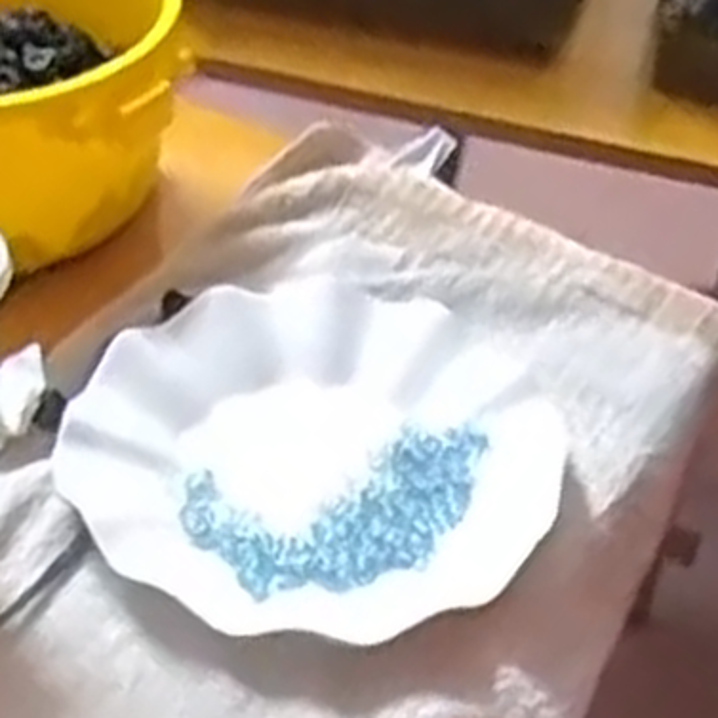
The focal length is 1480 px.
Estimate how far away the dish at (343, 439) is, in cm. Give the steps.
Edge pixels: (52, 458), (566, 458)
Physical size ≈ 19.9 cm
Size in pixels = 566 − 52 = 514 px
Depth = focal length × physical size ÷ size in pixels = 1480 × 19.9 ÷ 514 = 57.3 cm
